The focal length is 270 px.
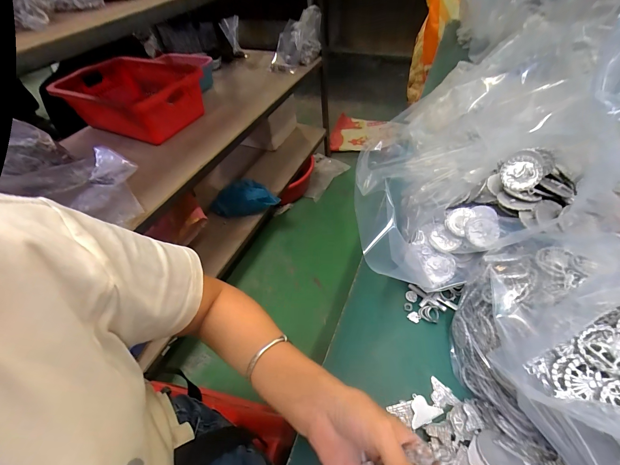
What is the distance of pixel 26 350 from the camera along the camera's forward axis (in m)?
0.154

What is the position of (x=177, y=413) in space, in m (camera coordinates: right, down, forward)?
(-0.185, 0.253, 0.383)

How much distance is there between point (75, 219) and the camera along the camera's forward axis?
0.196 meters

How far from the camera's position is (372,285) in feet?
1.241

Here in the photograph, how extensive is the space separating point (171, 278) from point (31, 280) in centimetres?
11.6

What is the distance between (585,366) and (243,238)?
1.049m

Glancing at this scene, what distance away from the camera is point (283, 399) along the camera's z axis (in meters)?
0.251

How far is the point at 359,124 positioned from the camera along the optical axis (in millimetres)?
1691

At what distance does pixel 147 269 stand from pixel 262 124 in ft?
4.147

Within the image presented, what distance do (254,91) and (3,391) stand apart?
1068 mm

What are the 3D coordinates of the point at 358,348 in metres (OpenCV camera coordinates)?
(0.060, 0.143, 0.338)

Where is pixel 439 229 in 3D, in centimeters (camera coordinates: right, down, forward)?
(16.5, -0.3, 35.1)

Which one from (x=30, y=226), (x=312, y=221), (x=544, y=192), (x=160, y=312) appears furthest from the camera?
(x=312, y=221)

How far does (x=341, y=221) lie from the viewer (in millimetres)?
1346

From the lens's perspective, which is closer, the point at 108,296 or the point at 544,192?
the point at 108,296

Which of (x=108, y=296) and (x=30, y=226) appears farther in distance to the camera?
(x=108, y=296)

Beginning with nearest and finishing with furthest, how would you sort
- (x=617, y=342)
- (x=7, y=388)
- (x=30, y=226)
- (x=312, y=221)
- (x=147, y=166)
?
(x=7, y=388), (x=30, y=226), (x=617, y=342), (x=147, y=166), (x=312, y=221)

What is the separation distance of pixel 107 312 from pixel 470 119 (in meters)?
0.606

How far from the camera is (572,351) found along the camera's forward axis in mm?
200

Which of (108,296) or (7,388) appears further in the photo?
(108,296)

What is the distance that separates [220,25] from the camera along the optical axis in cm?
144.3

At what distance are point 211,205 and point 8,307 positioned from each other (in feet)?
3.878

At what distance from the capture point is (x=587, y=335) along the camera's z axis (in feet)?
0.649
